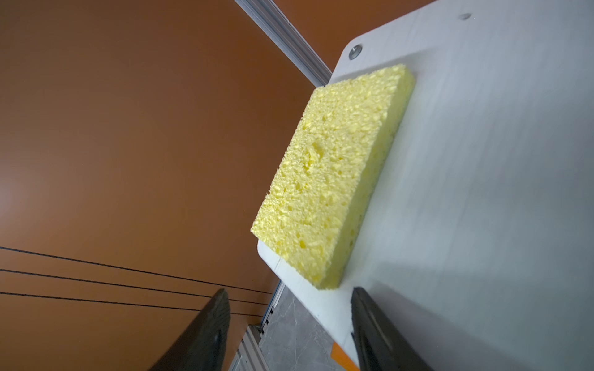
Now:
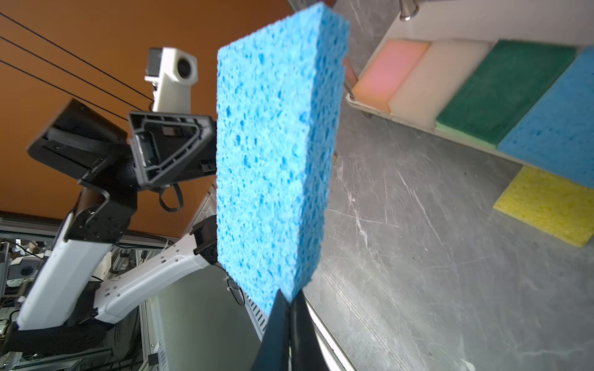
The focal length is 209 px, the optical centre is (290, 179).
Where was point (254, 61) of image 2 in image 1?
moved
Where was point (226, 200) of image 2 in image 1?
moved
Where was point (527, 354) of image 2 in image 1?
out of view
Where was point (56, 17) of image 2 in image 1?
[89, 238]
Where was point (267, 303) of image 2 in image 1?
moved
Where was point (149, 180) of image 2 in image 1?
moved
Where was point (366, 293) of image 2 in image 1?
out of view
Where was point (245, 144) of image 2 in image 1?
moved
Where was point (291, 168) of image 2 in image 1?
moved
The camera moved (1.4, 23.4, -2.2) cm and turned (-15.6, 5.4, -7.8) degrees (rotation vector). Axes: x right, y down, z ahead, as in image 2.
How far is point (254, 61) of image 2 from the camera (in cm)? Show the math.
Match in image 1: it moved, so can't triangulate
Depth ≈ 8.2 cm
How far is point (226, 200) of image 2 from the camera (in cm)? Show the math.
Match in image 1: it moved, so can't triangulate
Depth ≈ 11.0 cm
